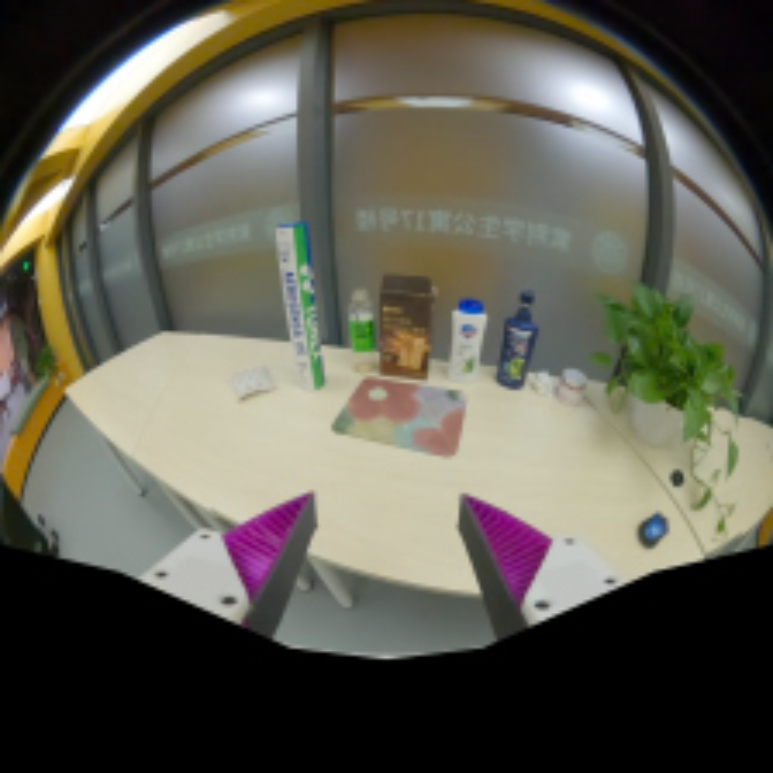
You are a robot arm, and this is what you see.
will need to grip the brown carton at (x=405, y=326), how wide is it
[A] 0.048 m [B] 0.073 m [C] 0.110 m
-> [C] 0.110 m
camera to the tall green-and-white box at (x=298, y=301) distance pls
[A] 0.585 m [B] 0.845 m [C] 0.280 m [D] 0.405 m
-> [A] 0.585 m
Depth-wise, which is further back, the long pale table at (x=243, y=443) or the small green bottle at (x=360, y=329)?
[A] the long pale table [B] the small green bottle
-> [B] the small green bottle
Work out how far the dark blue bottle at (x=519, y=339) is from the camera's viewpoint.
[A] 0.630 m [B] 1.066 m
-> [A] 0.630 m
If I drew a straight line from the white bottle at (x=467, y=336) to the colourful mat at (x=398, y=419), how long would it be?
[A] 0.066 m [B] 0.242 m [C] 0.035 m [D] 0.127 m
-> [B] 0.242 m
